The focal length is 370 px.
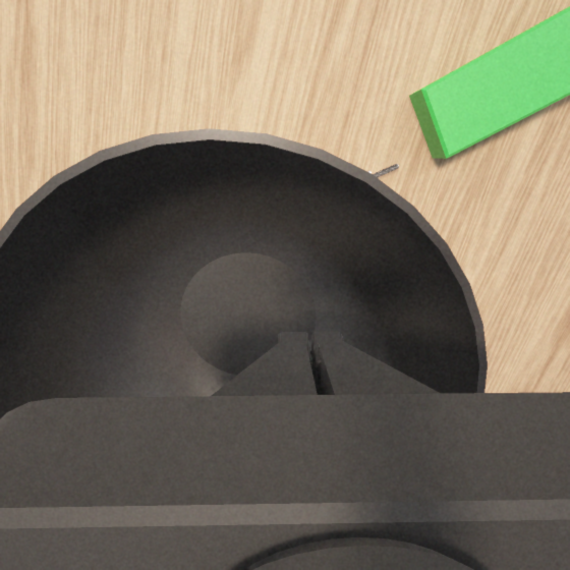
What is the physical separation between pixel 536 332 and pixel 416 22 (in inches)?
7.26

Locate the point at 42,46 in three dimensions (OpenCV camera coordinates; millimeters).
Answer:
(-115, -113, 174)

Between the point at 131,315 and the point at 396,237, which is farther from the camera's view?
the point at 131,315

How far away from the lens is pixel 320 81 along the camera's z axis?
17.9cm

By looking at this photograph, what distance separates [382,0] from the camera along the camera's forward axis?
0.549 ft

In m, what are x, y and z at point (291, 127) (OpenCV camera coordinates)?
(0.003, -0.080, 0.186)

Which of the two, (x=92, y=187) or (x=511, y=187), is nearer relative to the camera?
(x=92, y=187)

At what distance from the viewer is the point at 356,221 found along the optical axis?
0.529 ft

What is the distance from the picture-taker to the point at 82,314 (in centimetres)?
18.2

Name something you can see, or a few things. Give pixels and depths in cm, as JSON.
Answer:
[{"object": "bolt", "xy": [386, 170], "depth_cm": 18.8}, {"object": "bowl", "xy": [221, 271], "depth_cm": 20.7}, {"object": "block", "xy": [496, 88], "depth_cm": 16.1}]

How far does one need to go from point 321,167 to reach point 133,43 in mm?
121

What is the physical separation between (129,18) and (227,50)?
0.046 m

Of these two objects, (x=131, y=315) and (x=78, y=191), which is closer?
(x=78, y=191)

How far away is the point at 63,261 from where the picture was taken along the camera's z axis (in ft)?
0.519

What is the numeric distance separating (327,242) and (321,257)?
0.012m

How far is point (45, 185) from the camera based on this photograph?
4.53 inches

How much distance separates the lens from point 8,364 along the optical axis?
0.153 meters

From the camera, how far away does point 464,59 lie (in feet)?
0.575
